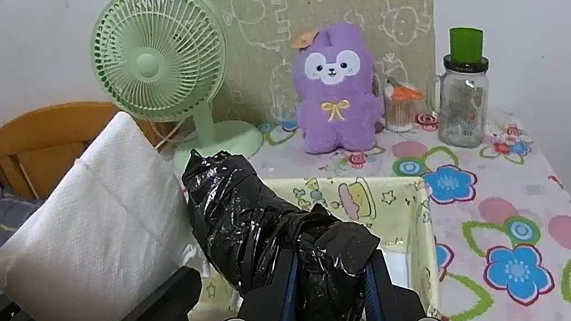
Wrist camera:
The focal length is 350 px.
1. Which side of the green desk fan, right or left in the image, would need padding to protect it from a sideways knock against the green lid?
right
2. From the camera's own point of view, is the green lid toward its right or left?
right
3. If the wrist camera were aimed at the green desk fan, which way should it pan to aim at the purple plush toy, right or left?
right
